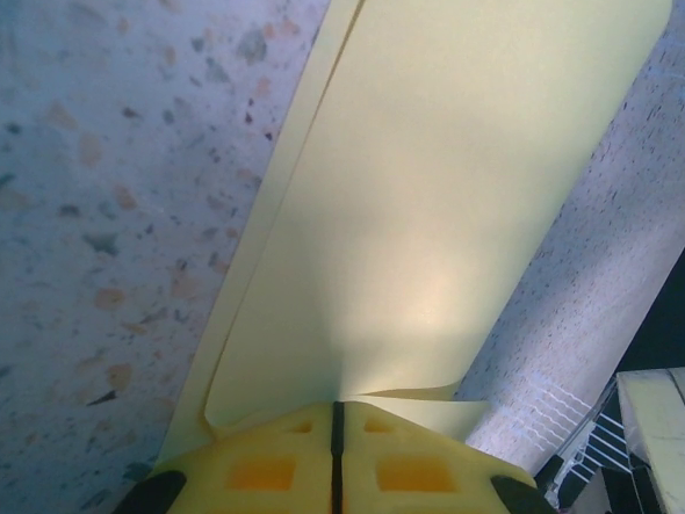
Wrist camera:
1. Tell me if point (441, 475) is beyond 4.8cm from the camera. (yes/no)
yes
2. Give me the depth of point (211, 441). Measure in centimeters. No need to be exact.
7cm
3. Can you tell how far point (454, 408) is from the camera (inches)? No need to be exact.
6in
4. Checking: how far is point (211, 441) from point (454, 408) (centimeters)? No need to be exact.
10cm
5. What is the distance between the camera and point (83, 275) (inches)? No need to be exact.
2in
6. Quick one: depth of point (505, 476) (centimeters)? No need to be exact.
6cm
